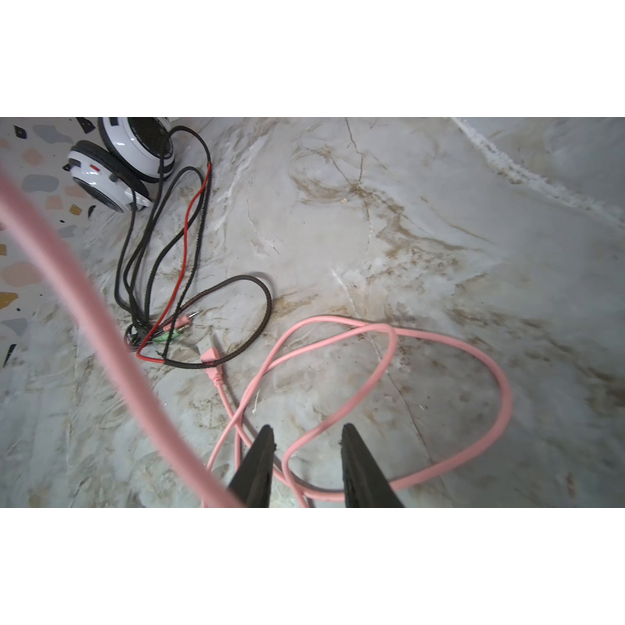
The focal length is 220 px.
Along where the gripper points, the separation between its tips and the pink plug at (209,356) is 103 millimetres.
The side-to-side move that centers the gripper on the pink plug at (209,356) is 88 millimetres to the left.
